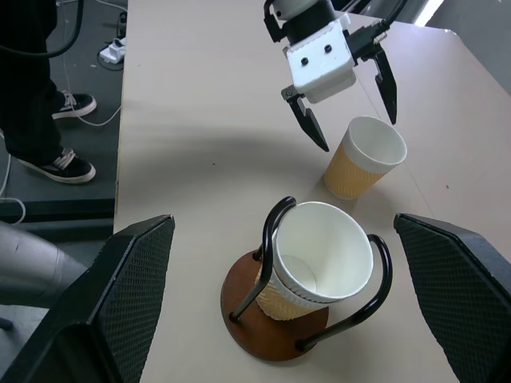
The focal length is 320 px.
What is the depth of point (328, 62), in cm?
23.8
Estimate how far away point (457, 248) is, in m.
0.073
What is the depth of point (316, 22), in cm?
26.4
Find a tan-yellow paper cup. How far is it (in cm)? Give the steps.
Location: (346, 173)
Edges: (348, 198), (385, 124)
Apparent span = √((385 − 348)² + (198 − 124)²) = 83 px
Actual span ≈ 10.0 cm
Depth = focal length × actual span ÷ apparent span = 320 × 10.0 ÷ 83 = 38.6 cm
